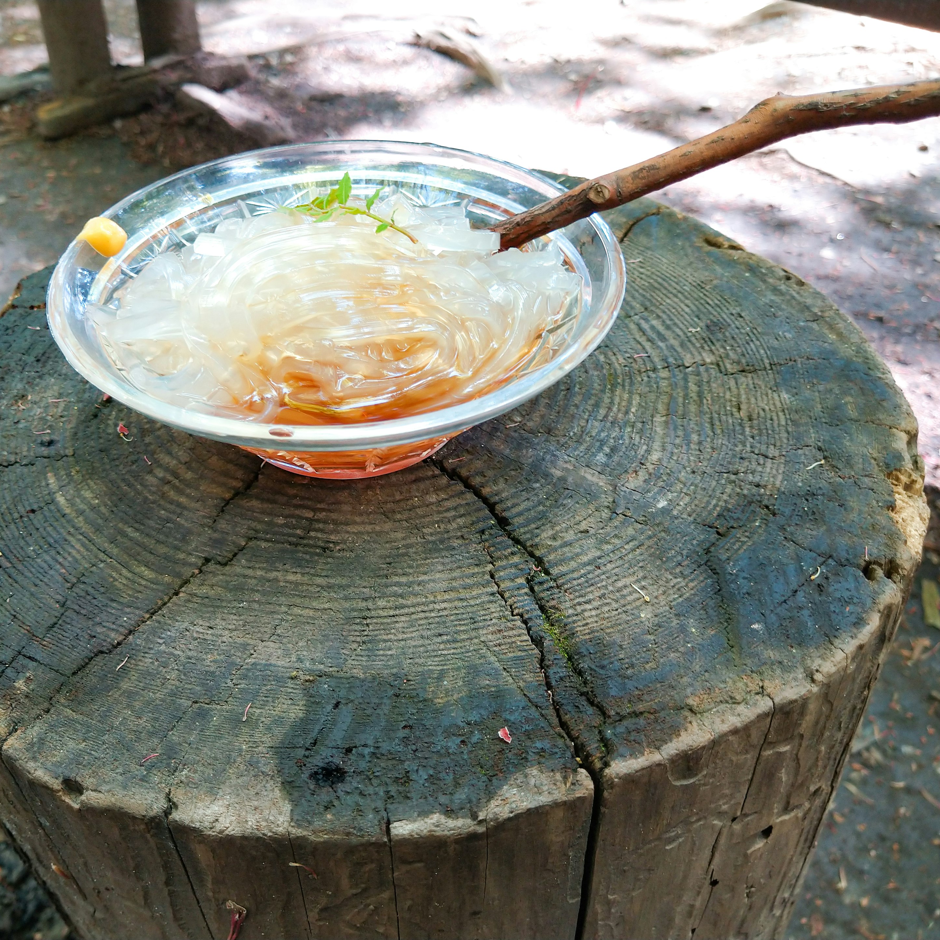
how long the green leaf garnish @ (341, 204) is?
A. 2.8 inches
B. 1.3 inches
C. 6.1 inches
B
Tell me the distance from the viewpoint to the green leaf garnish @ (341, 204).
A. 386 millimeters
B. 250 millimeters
A
